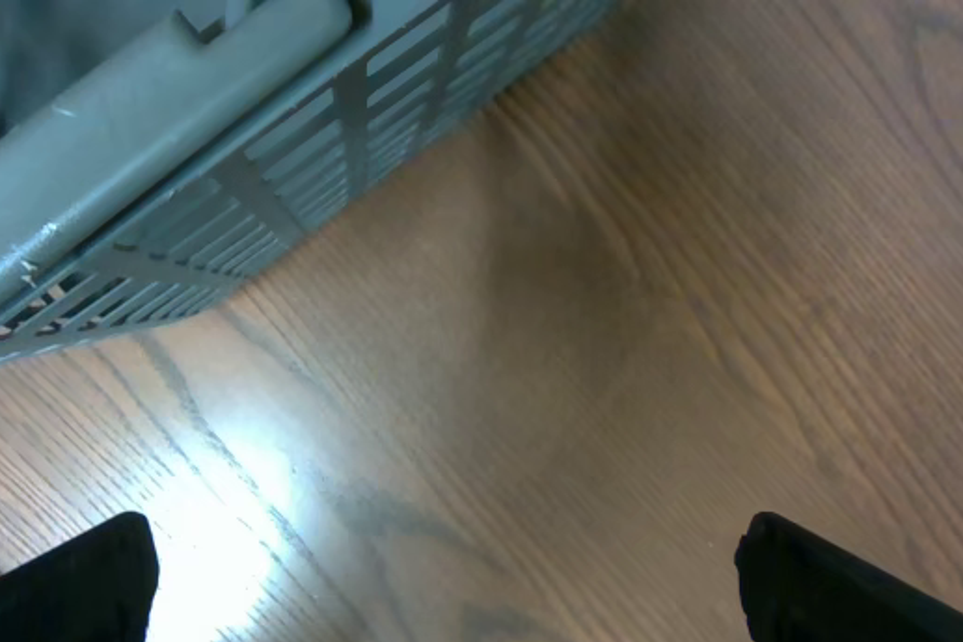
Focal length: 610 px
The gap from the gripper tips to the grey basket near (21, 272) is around 0.070 m.
